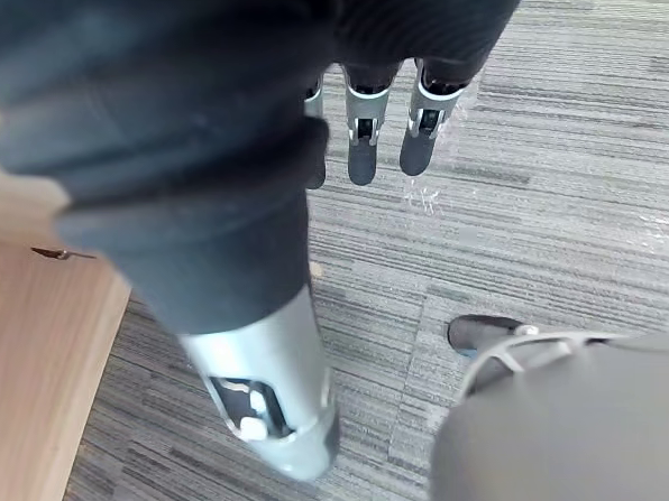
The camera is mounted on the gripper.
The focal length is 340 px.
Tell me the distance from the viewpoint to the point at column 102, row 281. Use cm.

68.3 cm.

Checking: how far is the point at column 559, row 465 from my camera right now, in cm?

14.7 cm.

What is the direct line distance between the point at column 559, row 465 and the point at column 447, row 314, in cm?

44.1 cm.

